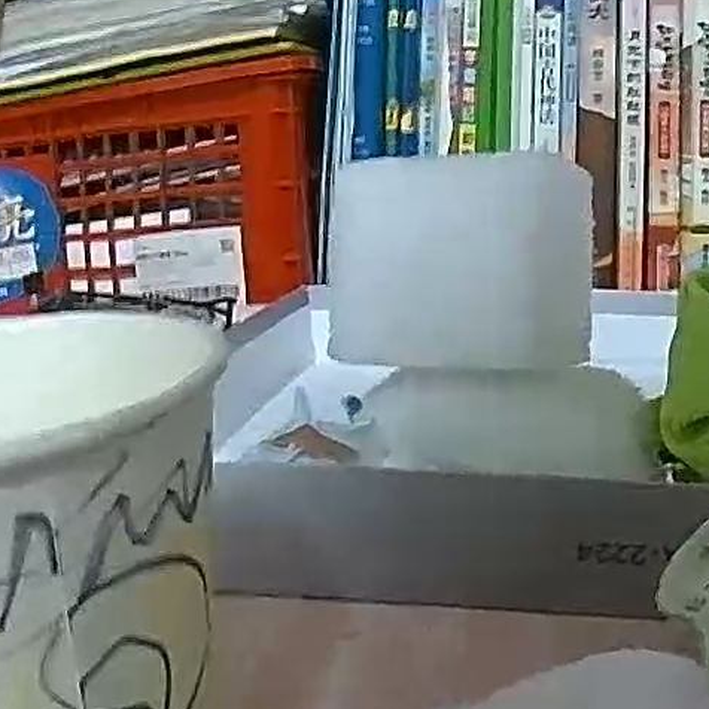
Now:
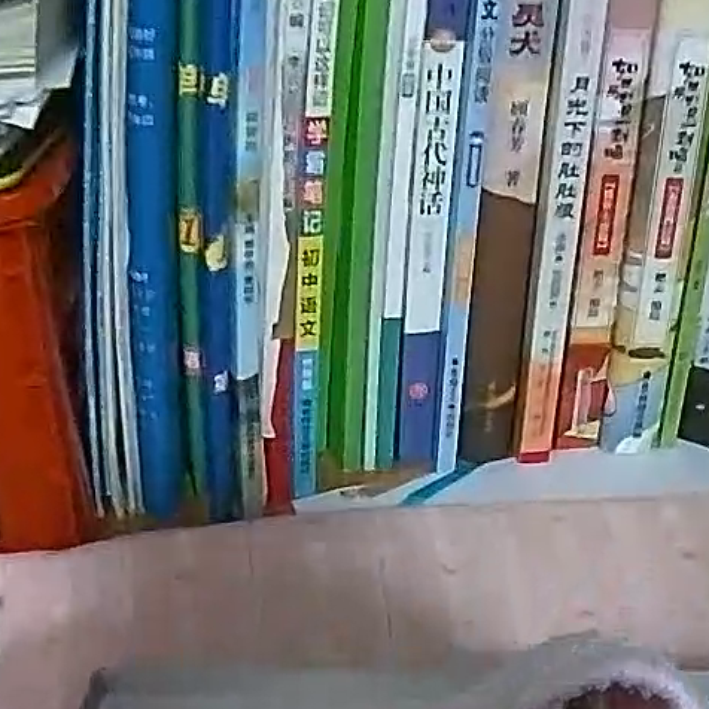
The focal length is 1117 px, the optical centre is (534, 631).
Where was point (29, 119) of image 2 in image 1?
[303, 11]
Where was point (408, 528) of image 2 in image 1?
hidden
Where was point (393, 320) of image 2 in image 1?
hidden
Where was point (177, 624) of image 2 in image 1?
hidden
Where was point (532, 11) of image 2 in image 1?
out of view
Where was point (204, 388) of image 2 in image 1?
hidden
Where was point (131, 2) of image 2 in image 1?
out of view
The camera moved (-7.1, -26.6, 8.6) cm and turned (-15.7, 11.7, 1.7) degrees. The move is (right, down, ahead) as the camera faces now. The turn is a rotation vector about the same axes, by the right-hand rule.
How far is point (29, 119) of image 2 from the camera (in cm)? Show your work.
In image 1: (303, 11)
Lens distortion: too large to triangulate
Depth by eye ≈ 24.5 cm
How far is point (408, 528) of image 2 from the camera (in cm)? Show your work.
In image 1: hidden, so can't triangulate
Depth by eye ≈ 39.4 cm
